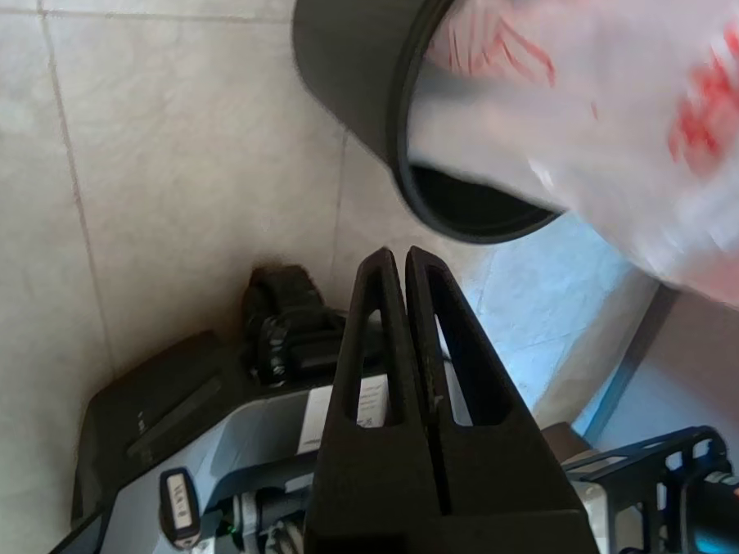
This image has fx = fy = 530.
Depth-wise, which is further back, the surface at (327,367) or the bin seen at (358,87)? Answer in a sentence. Looking at the surface at (327,367) and the bin seen at (358,87), the one further back is the surface at (327,367).
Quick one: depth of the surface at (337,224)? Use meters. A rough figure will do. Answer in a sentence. The distance between the lens and the surface at (337,224) is 0.69 meters.
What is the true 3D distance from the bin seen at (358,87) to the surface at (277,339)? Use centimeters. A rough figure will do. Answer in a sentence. A straight line from the bin seen at (358,87) to the surface at (277,339) would be 23 centimeters long.
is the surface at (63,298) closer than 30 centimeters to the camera no
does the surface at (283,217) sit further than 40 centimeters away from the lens yes
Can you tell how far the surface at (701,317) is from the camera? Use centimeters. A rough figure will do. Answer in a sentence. The z-distance from the camera to the surface at (701,317) is 111 centimeters.
